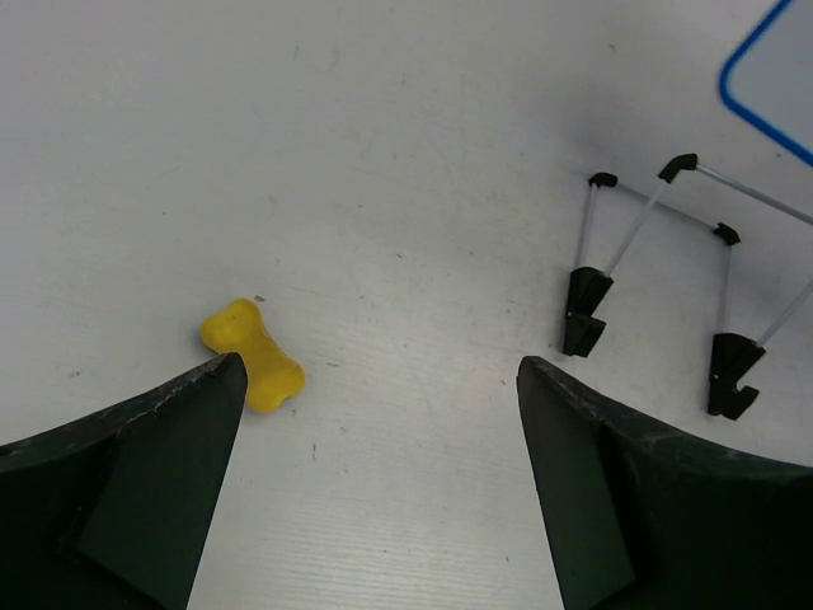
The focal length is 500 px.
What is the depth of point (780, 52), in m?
0.285
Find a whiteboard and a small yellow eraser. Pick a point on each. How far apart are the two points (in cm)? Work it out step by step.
Whiteboard: pixel (766, 79), depth ≈ 29.4 cm
Small yellow eraser: pixel (235, 329), depth ≈ 31.5 cm
Gap across the image ≈ 35.5 cm
Depth gap = 31.5 − 29.4 = 2.1 cm
Straight-line distance = √(gap across the image² + depth gap²) = √(35.5² + 2.1²) = 35.6 cm
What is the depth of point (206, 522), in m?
0.124
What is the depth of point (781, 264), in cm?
47.2
